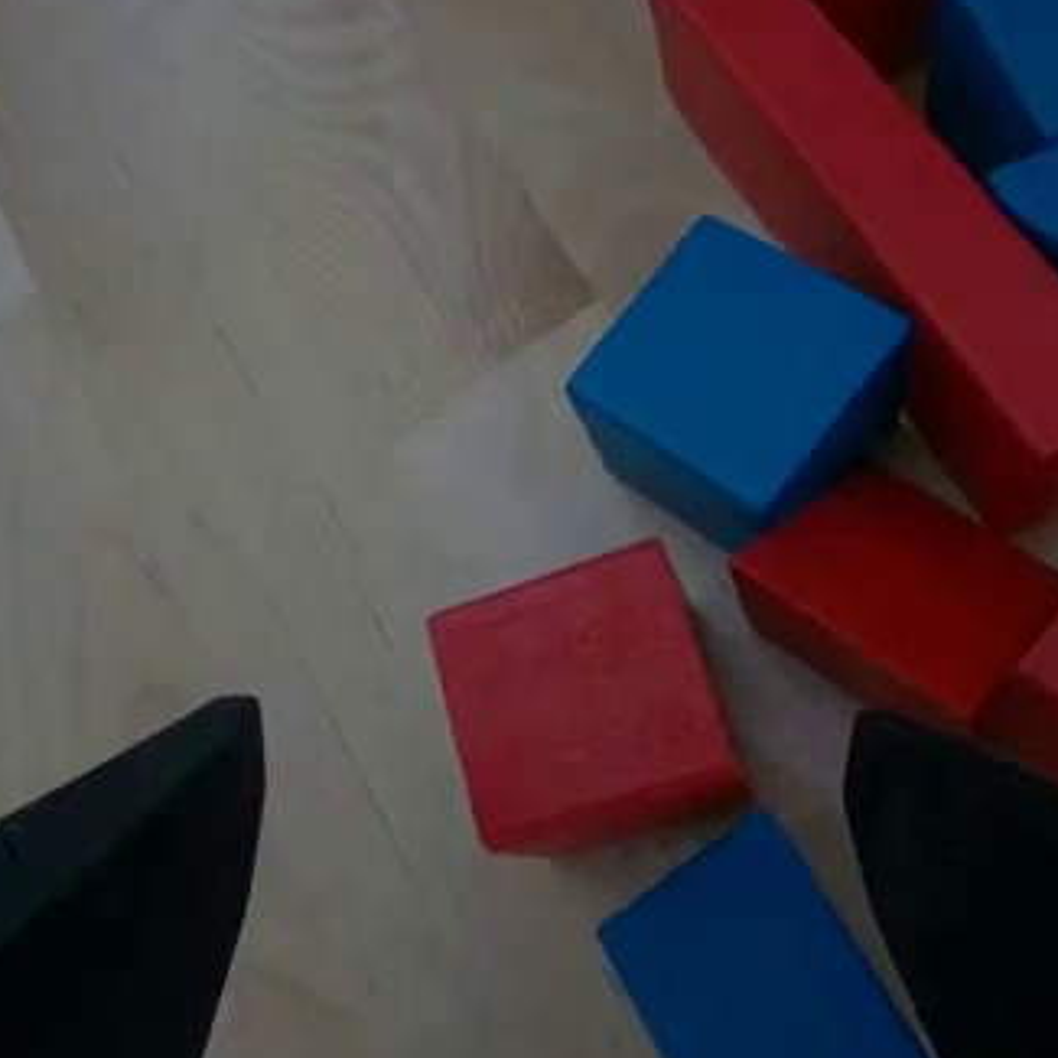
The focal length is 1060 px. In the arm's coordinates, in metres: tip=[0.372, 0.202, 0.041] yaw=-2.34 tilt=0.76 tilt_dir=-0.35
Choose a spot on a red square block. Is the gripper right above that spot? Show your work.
Red square block: pixel (584, 688)
Where the gripper would land: (581, 763)
Gap right in the image ≈ 0.001 m
Gap up in the image ≈ 0.009 m
Image right, in the arm's axes = (cos(yaw), sin(yaw)) = (cos(-2.34), sin(-2.34)) = (-0.696, -0.718)
Image up, in the arm's axes = (-sin(yaw), cos(yaw)) = (0.718, -0.696)
Move = gap right * image right + gap up * image up = 0.001 * (-0.696, -0.718) + 0.009 * (0.718, -0.696) = (0.006, -0.007) m
Goal = tip + move = (0.372, 0.202) + (0.006, -0.007) = (0.378, 0.195) m
Length of the move = sqrt(0.006^2 + (-0.007)^2) = 0.009 m
Lined up (within 0.02 m)? 0.009 < 0.02, so yes
